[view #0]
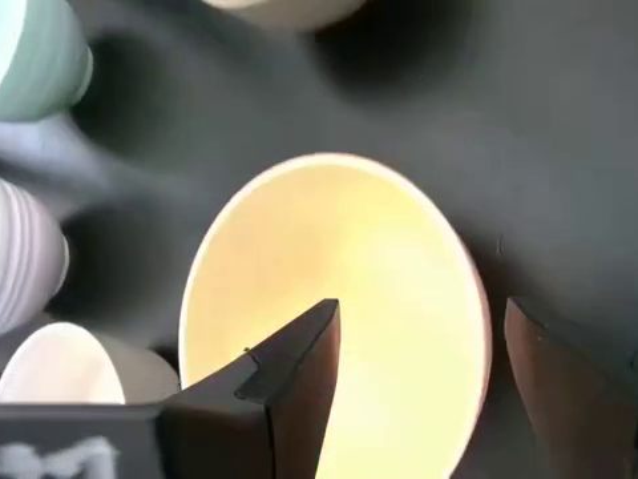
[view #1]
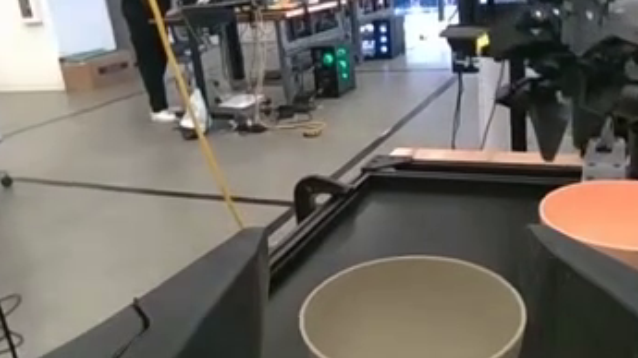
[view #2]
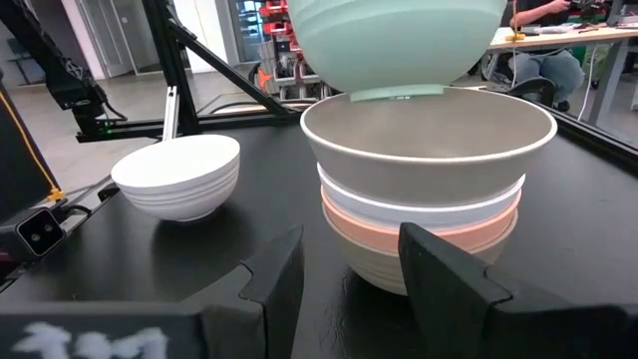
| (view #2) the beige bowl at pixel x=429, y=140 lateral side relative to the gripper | right |
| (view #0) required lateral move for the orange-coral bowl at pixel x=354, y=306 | left |
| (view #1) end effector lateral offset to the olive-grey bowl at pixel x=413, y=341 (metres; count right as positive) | +0.043 |
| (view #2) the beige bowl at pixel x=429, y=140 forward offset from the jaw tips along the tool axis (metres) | 0.194 |
